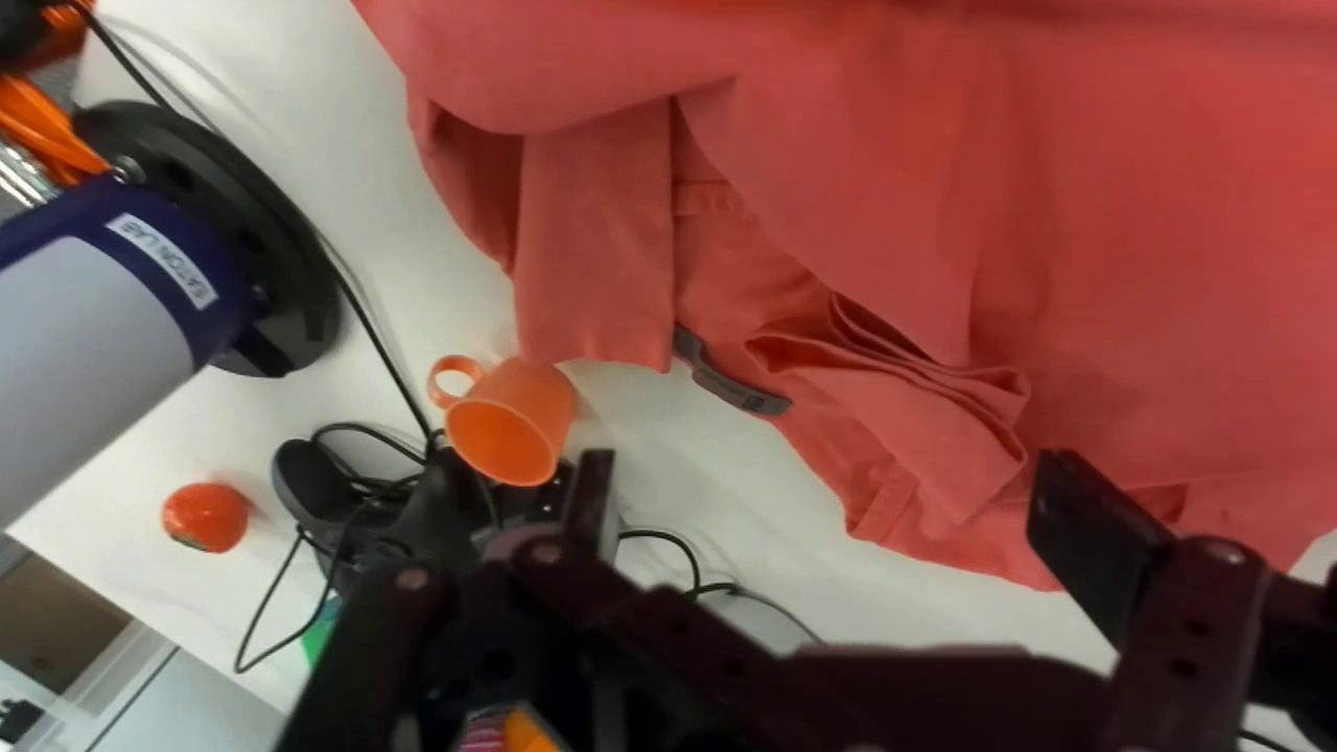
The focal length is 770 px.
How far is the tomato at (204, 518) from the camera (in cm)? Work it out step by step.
Actual span ≈ 5.0 cm
Opposite edges: (193, 548), (218, 481)
Span in the image = √((218 - 193)² + (548 - 481)²) = 72 px
Distance from the camera = focal length · actual span / span in the image = 770 · 5.0 / 72 = 53.5 cm
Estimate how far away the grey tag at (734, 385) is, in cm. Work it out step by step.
Actual span ≈ 5.4 cm
Opposite edges: (673, 344), (777, 415)
Span in the image = √((777 - 673)² + (415 - 344)²) = 126 px
Distance from the camera = focal length · actual span / span in the image = 770 · 5.4 / 126 = 33.0 cm
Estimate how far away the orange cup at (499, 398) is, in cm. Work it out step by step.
Actual span ≈ 5.7 cm
Opposite edges: (483, 473), (509, 358)
Span in the image = √((509 - 483)² + (473 - 358)²) = 118 px
Distance from the camera = focal length · actual span / span in the image = 770 · 5.7 / 118 = 37.2 cm
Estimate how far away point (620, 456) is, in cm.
39.5
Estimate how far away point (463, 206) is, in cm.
28.6
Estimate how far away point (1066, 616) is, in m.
0.36
